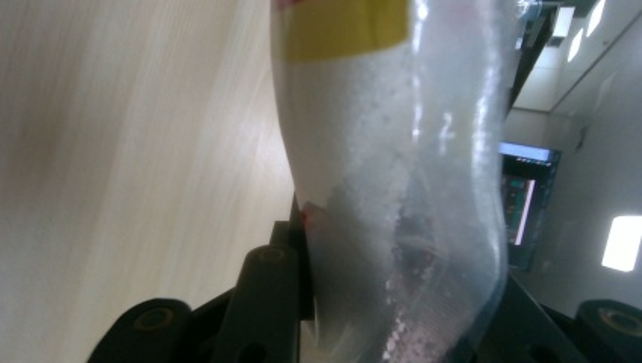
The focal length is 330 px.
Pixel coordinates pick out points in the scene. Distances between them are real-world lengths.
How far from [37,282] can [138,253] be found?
55 mm

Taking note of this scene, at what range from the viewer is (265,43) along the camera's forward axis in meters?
0.27

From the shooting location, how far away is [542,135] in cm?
345.0

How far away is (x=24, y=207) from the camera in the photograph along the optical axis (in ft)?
0.47

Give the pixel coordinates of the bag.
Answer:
(394,188)

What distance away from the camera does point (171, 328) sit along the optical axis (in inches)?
2.16

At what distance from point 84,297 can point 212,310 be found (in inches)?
6.42

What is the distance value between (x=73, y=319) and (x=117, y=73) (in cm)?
13.4

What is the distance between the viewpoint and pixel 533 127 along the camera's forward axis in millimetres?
3466

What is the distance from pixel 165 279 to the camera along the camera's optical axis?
0.768 feet

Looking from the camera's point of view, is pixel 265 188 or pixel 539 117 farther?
pixel 539 117

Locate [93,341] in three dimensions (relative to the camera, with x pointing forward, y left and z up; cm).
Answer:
(19.2, 13.4, -9.4)

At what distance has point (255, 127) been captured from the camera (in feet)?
0.95

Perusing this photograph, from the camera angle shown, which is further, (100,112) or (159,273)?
(159,273)

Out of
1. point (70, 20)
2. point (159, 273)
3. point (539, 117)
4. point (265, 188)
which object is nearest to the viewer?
point (70, 20)

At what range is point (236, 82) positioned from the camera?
0.25 m

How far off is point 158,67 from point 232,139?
0.281 ft

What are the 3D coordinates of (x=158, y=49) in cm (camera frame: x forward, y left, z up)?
(18.5, 9.2, 7.5)
